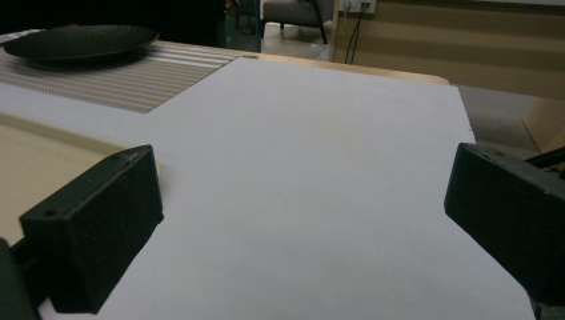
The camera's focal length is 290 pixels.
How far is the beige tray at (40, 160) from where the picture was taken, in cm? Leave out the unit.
23.0
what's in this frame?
A table with a large white sheet on it, plus a dark round dish on a striped mat and part of a beige tray at the left, seen between two black gripper fingers.
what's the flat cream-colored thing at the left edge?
looks like a beige tray
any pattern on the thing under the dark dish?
Yes, it has stripes.
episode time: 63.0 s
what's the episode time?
63.0 s
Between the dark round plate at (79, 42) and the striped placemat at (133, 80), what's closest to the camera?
striped placemat
